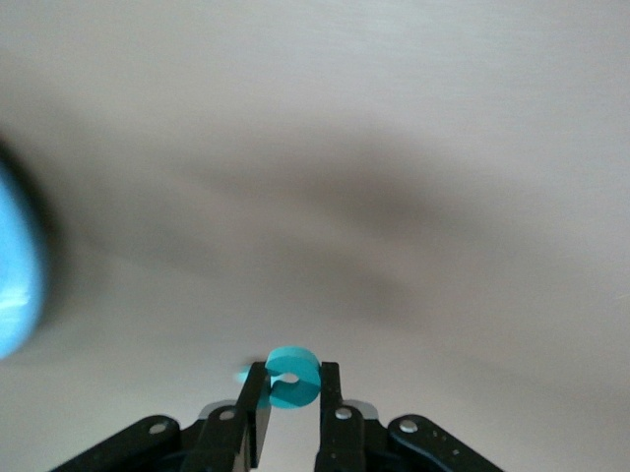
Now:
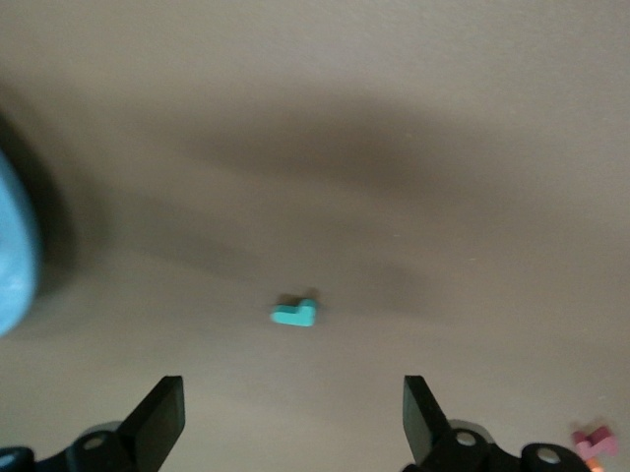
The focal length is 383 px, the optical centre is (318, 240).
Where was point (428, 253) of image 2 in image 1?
[385, 337]
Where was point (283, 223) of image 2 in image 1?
[260, 295]
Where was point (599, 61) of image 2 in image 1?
[533, 205]
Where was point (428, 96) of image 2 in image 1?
[394, 211]
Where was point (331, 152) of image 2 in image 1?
[308, 244]
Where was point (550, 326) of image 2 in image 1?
[489, 416]
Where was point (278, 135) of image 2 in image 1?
[265, 223]
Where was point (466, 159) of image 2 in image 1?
[422, 265]
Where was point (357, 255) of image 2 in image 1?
[322, 331]
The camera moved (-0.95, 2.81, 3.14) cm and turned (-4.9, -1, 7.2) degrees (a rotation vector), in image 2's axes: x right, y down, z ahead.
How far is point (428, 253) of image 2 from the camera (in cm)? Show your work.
Same point in image 1: (385, 337)
Lens distortion: small
With the camera's turn undone = (385, 337) rotated by (4.9, 1, -7.2) degrees = (400, 294)
Disparity in y = 294 - 253 = 41 px
Pixels from centre = 294 - 240 = 54 px
Depth = (focal length * move down - pixels from centre * move ahead) / disparity = (383 * 2.81 - 54 * 3.14) / 41 = (1076.23 - 169.56) / 41 = 906.67 / 41 = 22.1 cm
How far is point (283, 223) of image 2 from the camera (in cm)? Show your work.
Same point in image 1: (260, 295)
Lens distortion: small
With the camera's turn undone = (260, 295) rotated by (4.9, 1, -7.2) degrees = (273, 268)
Disparity in y = 268 - 223 = 45 px
Pixels from centre = 268 - 240 = 28 px
Depth = (focal length * move down - pixels from centre * move ahead) / disparity = (383 * 2.81 - 28 * 3.14) / 45 = (1076.23 - 87.92) / 45 = 988.31 / 45 = 22.0 cm
